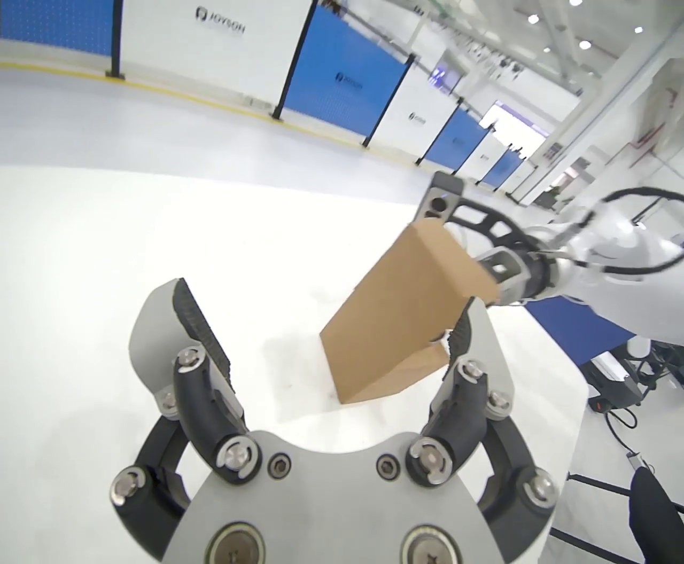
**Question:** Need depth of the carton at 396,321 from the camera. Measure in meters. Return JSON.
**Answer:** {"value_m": 0.189}

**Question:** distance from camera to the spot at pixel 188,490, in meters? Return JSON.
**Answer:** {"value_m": 0.160}

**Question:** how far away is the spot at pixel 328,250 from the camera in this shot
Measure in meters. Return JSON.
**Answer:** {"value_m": 0.403}

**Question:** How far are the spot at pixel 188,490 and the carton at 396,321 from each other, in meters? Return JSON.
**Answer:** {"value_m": 0.181}

